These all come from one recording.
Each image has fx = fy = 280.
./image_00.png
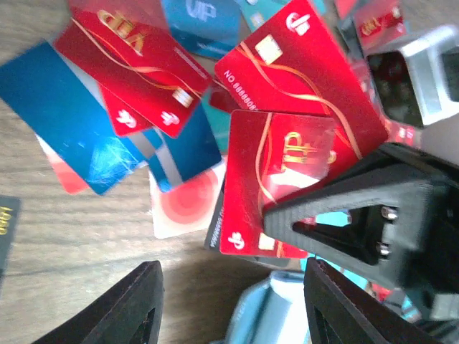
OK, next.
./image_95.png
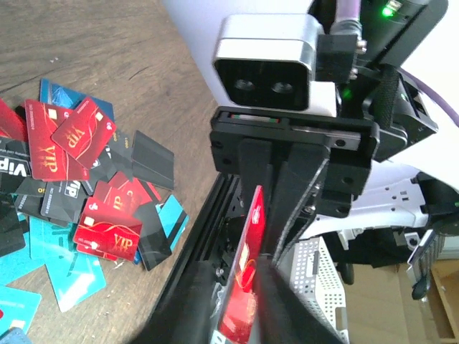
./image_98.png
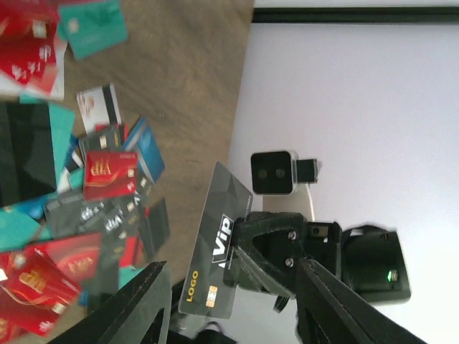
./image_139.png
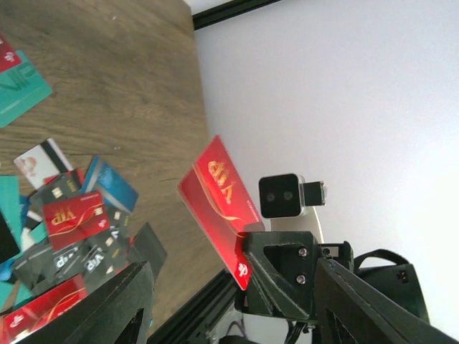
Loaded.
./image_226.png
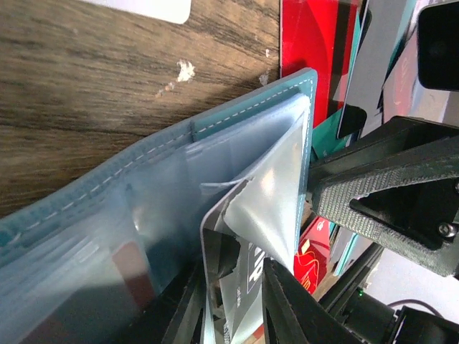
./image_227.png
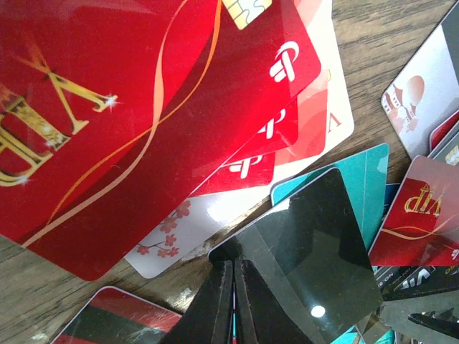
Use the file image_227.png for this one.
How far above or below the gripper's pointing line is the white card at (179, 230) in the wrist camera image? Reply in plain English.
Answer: Shift 2.2 cm up to line up.
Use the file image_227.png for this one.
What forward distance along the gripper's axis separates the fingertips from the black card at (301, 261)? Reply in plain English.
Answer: Roughly 0.9 cm ahead of the tips.
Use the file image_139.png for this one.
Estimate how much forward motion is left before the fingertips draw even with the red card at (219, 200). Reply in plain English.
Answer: Around 7.3 cm to go.
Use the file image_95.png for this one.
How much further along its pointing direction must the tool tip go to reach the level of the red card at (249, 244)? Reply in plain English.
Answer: Something like 1.6 cm.
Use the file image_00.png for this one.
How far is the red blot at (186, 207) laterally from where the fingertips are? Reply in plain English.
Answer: Just about 3.5 cm left.
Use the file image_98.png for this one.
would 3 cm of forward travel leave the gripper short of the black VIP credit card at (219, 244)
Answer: yes
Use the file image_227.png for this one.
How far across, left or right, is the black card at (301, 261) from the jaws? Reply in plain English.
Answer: Close to 2.5 cm right.
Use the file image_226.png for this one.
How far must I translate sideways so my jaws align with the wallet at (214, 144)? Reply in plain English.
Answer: About 0.5 cm left, I think.
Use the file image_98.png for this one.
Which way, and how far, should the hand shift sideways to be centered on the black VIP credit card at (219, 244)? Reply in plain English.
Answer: Looks like 0.9 cm left.
